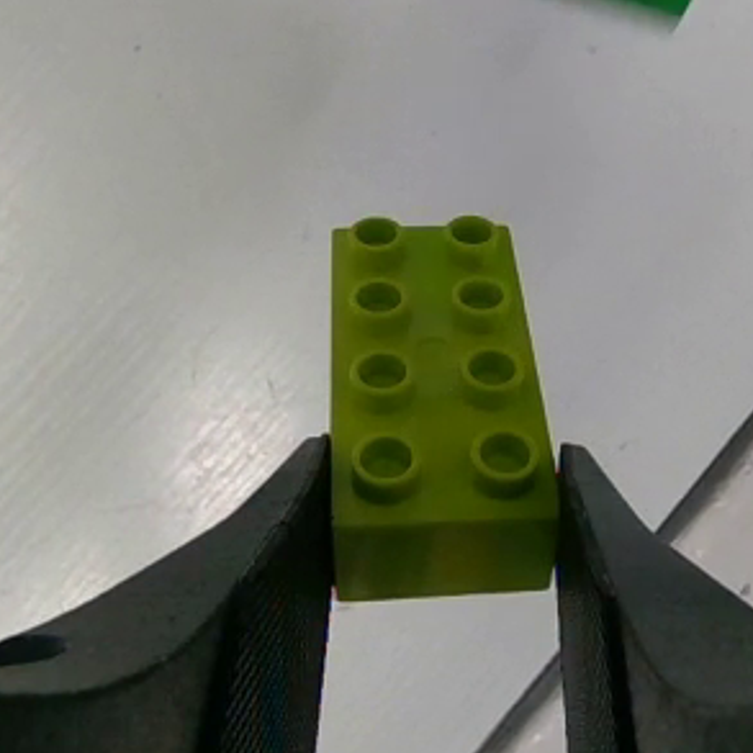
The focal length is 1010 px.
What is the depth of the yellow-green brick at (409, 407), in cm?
14.2
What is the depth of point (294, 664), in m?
0.072
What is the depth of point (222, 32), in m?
0.289
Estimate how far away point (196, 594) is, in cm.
8.4
